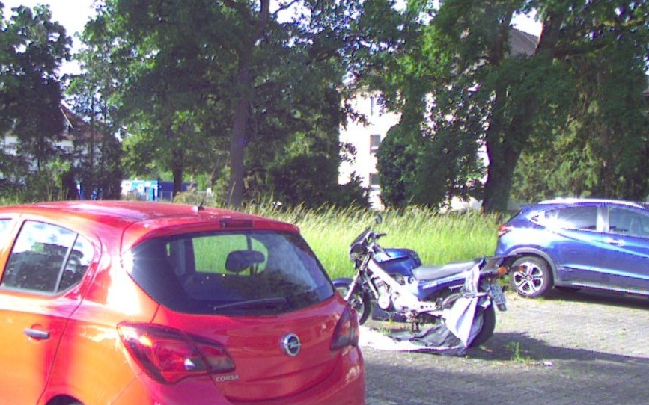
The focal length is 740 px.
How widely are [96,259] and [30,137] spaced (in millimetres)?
47712

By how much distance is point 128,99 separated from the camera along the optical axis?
26.8 meters

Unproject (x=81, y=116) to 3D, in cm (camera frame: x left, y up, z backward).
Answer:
(1656, 565, -4878)

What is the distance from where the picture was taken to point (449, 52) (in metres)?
37.1

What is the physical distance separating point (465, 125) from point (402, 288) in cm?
2437

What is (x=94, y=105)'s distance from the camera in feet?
161

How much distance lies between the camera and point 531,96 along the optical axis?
100.0 ft

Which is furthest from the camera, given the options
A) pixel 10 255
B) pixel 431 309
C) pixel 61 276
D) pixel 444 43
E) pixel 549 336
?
pixel 444 43

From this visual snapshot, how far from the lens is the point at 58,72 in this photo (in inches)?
1950

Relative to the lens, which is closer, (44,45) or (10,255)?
(10,255)

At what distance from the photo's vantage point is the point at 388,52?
29.3 meters

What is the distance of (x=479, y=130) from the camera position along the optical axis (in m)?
31.4

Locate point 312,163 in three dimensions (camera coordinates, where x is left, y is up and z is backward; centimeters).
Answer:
(66, 181, -3623)

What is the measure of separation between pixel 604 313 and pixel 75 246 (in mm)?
9265

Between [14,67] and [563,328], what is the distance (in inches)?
2144

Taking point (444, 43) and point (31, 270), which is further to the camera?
point (444, 43)

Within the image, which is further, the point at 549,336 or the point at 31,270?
the point at 549,336

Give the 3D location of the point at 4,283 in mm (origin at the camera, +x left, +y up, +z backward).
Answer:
(1734, -429, -3818)

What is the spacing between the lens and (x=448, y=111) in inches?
1438

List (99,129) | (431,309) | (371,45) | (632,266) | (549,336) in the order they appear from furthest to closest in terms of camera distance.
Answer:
(99,129) > (371,45) > (632,266) > (549,336) > (431,309)

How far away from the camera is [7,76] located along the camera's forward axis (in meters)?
46.7

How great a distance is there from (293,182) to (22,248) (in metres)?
33.6

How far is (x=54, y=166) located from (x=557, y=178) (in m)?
31.9
